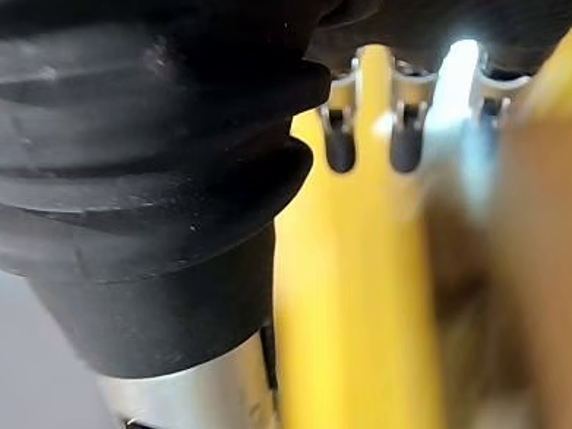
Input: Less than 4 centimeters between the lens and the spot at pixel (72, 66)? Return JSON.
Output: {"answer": false}
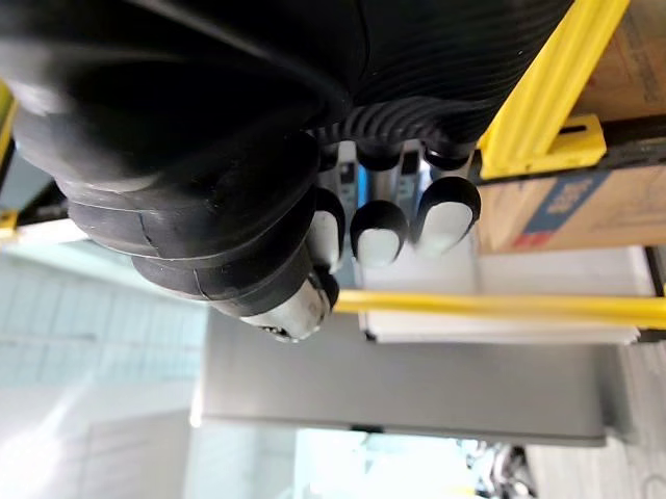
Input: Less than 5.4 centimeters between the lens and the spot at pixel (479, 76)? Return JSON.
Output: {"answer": false}
